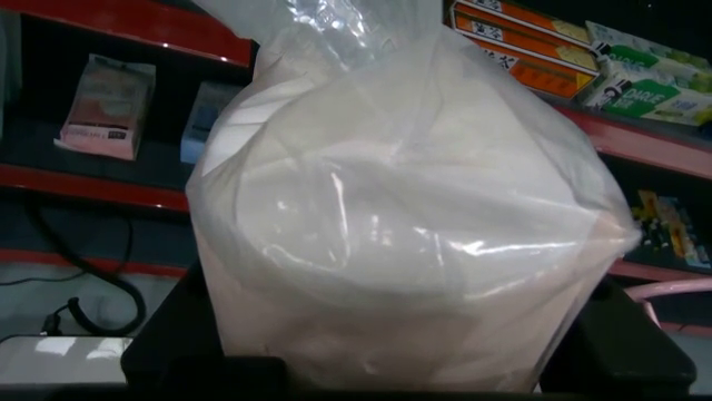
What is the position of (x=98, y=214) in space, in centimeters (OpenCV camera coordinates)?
(-67.1, 3.4, 96.1)

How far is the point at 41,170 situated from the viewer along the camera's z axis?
25.04 inches

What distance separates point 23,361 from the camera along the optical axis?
0.78 metres

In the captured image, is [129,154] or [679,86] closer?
[679,86]

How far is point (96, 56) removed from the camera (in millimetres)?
702

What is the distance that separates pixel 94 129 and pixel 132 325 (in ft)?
1.82

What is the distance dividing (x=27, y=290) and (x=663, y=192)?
1.71m

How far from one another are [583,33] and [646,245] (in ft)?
2.40

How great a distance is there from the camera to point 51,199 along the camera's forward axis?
937 millimetres

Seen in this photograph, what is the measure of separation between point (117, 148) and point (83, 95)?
0.415ft

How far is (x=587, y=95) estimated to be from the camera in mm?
426

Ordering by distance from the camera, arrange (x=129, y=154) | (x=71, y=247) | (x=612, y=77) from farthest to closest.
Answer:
1. (x=71, y=247)
2. (x=129, y=154)
3. (x=612, y=77)

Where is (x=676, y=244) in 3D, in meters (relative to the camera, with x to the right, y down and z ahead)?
(0.843, 0.111, 0.935)

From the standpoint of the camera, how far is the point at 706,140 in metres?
0.48

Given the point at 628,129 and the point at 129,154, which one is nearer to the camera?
the point at 628,129

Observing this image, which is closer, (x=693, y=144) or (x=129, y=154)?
(x=693, y=144)

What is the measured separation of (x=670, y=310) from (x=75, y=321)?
173.0cm

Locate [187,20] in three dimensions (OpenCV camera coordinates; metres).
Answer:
(-0.156, -0.171, 0.343)

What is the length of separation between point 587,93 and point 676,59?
157 mm

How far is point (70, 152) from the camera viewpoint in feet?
2.15

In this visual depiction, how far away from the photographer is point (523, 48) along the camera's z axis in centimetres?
38.5

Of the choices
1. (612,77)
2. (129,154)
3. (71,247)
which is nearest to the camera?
(612,77)

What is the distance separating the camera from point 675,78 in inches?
17.06
